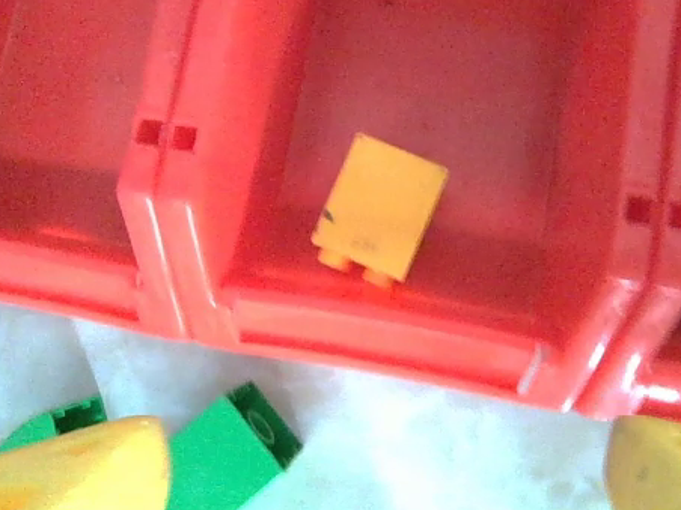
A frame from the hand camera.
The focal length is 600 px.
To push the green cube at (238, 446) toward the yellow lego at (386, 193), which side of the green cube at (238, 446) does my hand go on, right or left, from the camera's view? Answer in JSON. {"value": "left"}
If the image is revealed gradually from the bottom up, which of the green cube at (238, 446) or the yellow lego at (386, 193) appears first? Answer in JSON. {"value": "the green cube"}
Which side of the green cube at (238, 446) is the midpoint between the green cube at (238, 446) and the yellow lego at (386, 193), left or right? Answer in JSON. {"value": "right"}
